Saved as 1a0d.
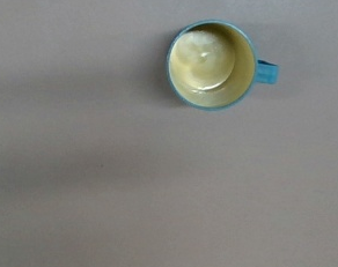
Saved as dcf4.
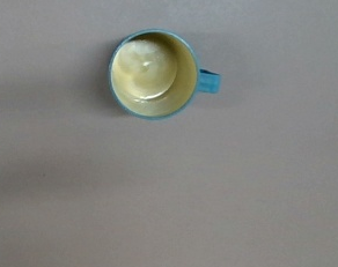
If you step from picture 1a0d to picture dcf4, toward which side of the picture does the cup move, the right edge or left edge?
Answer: Left edge.
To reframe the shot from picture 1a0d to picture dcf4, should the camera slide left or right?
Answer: Right.
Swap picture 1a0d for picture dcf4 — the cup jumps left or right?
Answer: Left.
